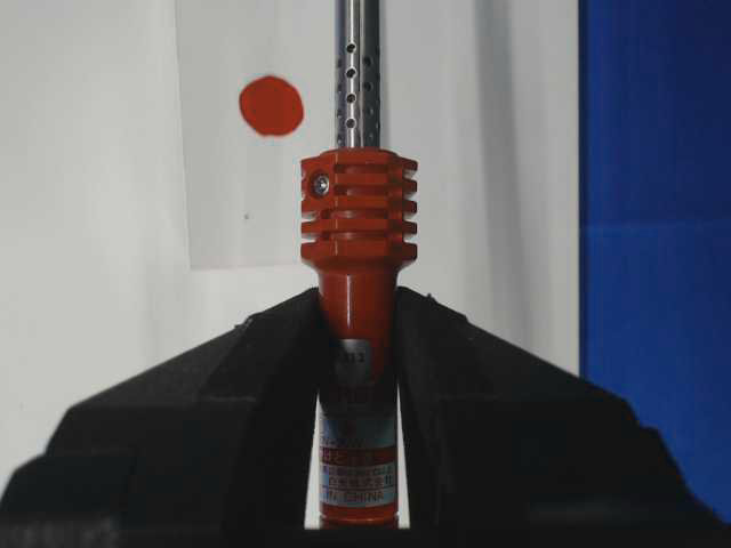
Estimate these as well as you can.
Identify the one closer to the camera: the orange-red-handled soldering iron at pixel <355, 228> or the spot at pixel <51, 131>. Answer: The orange-red-handled soldering iron at pixel <355, 228>.
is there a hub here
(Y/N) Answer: N.
